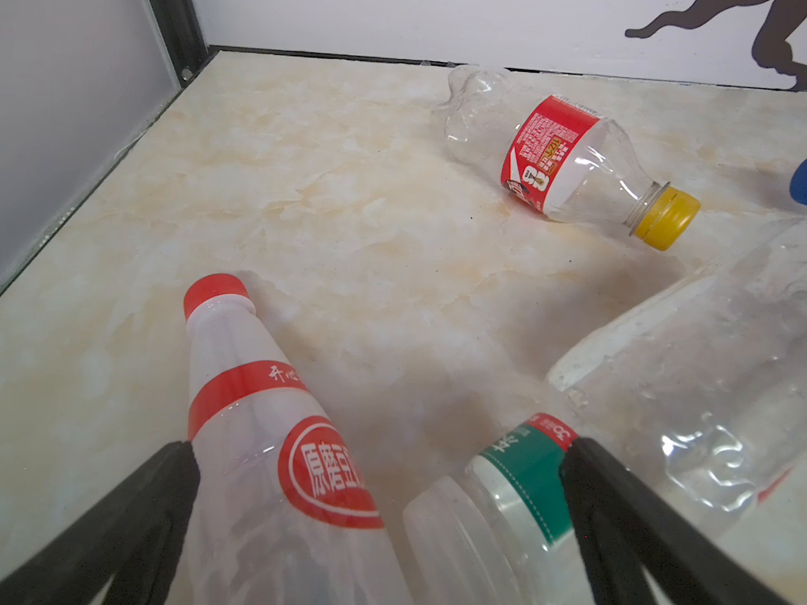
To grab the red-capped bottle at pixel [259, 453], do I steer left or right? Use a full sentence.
Horizontally, the red-capped bottle at pixel [259, 453] is offset from the gripper to the left.
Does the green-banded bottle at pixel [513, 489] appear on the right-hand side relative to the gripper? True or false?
True.
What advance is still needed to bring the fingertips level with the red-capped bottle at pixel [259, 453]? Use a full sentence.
Along where the gripper points, the separation between its tips and the red-capped bottle at pixel [259, 453] is 15 millimeters.
